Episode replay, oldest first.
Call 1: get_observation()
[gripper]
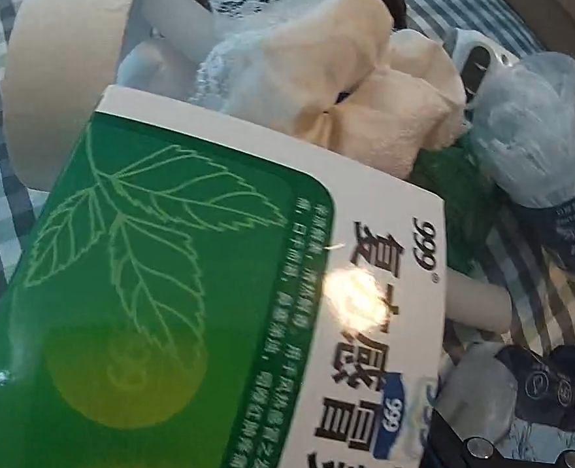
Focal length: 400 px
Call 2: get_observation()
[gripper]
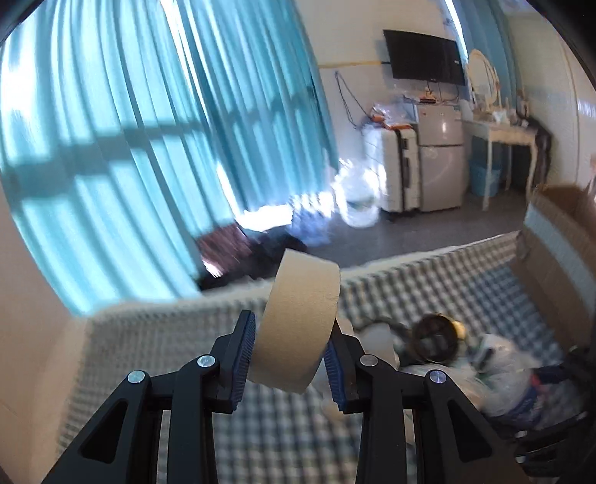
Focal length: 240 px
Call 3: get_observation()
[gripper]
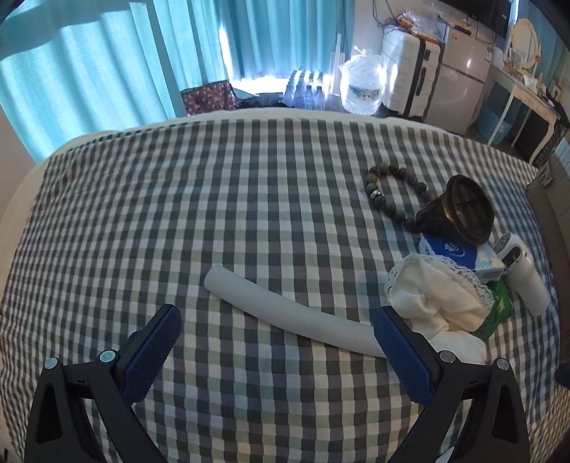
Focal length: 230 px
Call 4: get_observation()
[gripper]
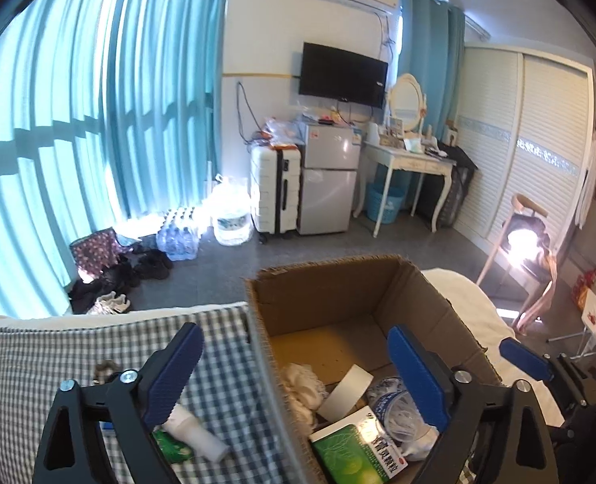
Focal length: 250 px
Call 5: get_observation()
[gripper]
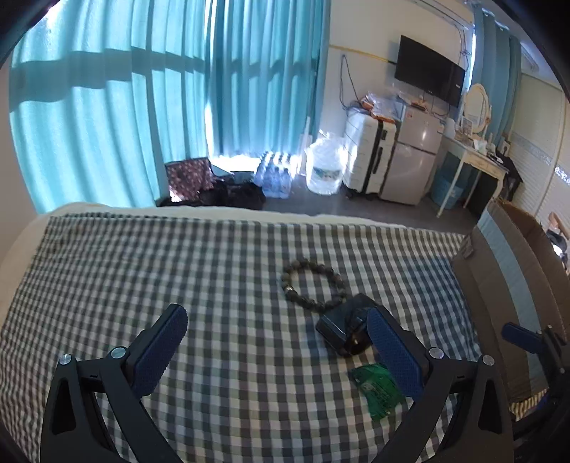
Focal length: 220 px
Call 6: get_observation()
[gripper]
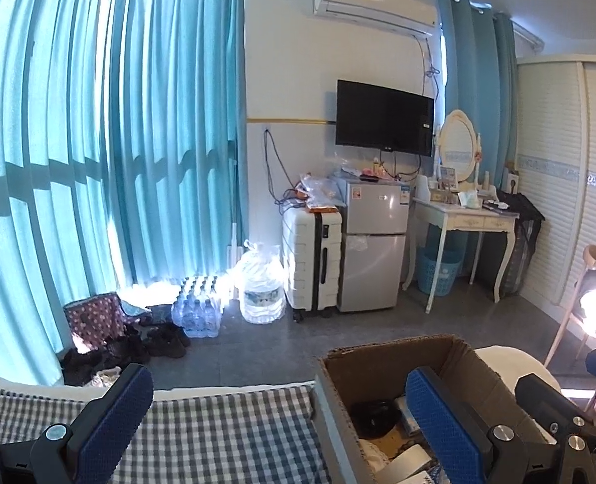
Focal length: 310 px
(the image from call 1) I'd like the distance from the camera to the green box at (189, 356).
The distance between the lens and the green box at (189, 356) is 5.6 centimeters.
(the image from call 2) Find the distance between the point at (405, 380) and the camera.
The range from the camera to the point at (405, 380) is 6.7 centimeters.
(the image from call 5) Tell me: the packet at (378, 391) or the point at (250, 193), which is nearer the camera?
Of the packet at (378, 391) and the point at (250, 193), the lower depth value goes to the packet at (378, 391).
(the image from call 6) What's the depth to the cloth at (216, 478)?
The camera depth at the cloth at (216, 478) is 31.7 centimeters.
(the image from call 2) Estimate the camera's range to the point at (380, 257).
The distance from the camera to the point at (380, 257) is 130.4 centimeters.
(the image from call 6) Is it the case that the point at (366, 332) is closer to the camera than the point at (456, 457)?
No.
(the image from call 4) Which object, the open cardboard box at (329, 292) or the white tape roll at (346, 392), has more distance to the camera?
Measured from the camera, the farther of the open cardboard box at (329, 292) and the white tape roll at (346, 392) is the open cardboard box.
